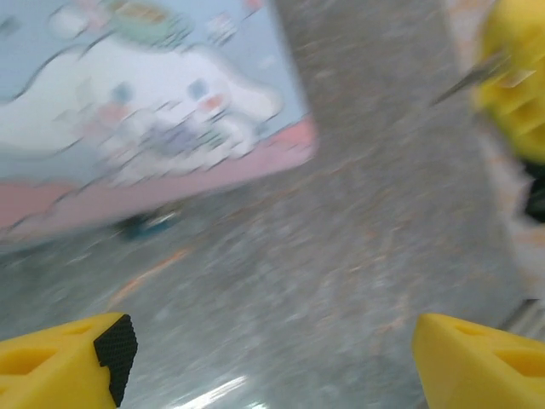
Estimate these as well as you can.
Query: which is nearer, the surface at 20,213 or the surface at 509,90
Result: the surface at 20,213
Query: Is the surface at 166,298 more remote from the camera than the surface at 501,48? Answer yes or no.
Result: yes
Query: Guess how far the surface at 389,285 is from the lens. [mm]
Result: around 329 millimeters
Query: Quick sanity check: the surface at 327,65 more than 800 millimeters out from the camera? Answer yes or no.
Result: no
